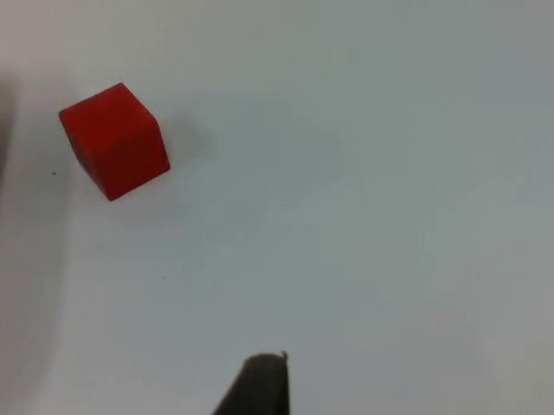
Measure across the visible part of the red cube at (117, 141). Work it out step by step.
Physical size: about 6.7 cm
Edge pixels: (94, 95), (139, 184)
Apparent size = sqrt((139 - 94)^2 + (184 - 95)^2) = 100 px
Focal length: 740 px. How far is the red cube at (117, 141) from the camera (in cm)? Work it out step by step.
Depth = focal length * physical size / apparent size = 740 * 6.7 / 100 = 49.6 cm
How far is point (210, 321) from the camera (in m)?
0.451
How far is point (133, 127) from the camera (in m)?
0.490
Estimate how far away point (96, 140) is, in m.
0.483
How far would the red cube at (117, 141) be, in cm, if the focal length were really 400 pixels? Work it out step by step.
Depth = focal length * physical size / apparent size = 400 * 6.7 / 100 = 26.8 cm
